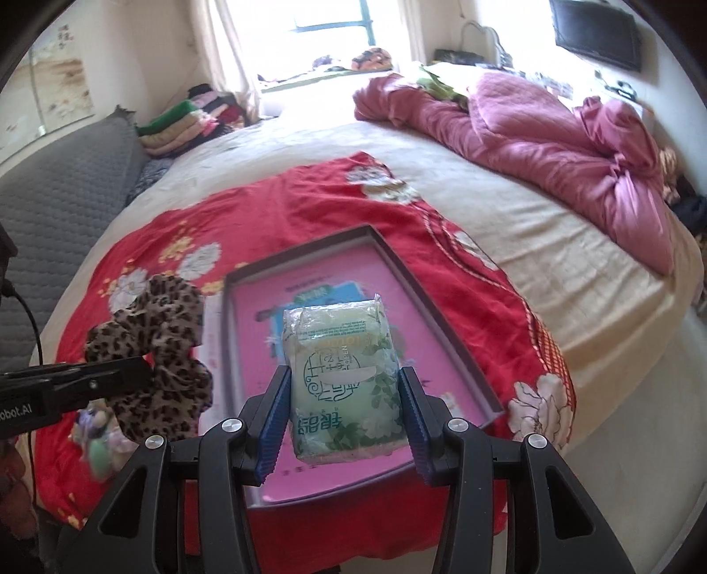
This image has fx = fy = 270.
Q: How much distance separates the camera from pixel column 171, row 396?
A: roughly 12 cm
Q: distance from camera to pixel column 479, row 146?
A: roughly 54 cm
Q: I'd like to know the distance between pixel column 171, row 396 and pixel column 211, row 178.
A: roughly 94 cm
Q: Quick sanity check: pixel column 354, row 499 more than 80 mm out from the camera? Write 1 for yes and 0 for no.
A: 1
